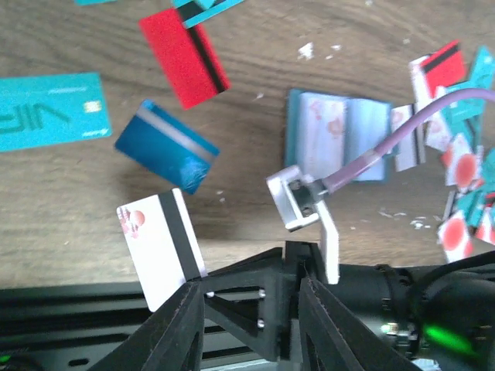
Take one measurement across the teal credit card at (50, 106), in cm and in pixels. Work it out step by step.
Physical size: about 5.5 cm
Endpoints: (47, 76), (56, 144)
Apparent size = sqrt((56 - 47)^2 + (144 - 76)^2) = 69 px
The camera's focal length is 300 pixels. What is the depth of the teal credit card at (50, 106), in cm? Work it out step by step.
Depth = focal length * physical size / apparent size = 300 * 5.5 / 69 = 23.9 cm
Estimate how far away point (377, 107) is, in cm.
37.2
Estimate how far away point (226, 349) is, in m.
0.34
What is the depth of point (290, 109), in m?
0.33
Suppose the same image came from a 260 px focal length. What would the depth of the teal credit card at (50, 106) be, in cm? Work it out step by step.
Depth = focal length * physical size / apparent size = 260 * 5.5 / 69 = 20.7 cm
